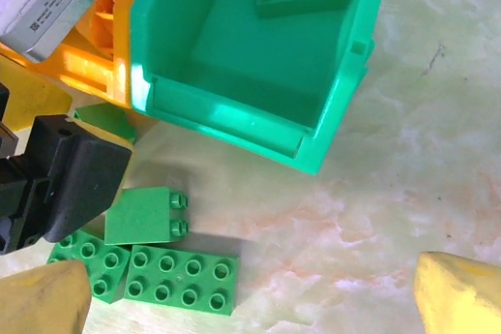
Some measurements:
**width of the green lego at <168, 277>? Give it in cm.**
3.1 centimetres.

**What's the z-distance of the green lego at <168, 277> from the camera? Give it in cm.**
21.7 centimetres.

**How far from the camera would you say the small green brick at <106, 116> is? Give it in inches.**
9.8 inches.

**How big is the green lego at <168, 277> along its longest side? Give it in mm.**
62 millimetres.

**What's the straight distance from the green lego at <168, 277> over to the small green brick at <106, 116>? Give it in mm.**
110 millimetres.

